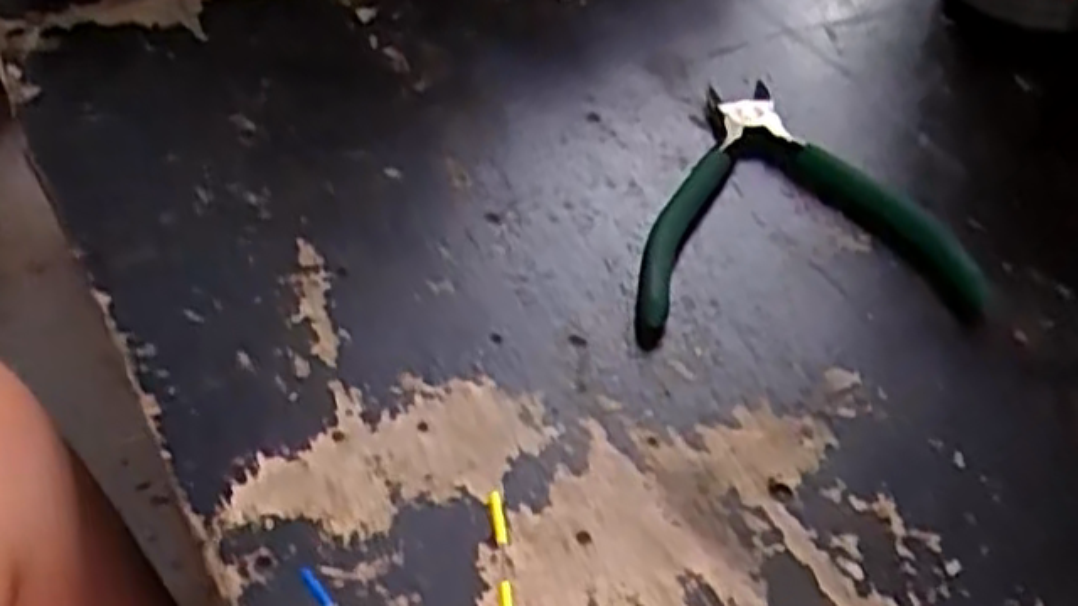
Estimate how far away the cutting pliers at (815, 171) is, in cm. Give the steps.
Opposite edges: (636, 294), (988, 294)
Actual size parallel to the image plane ≈ 14.2 cm
Size in pixels = 988 − 636 = 352 px
Focal length ≈ 1110 px
Distance = focal length × actual size ÷ size in pixels = 1110 × 14.2 ÷ 352 = 44.8 cm
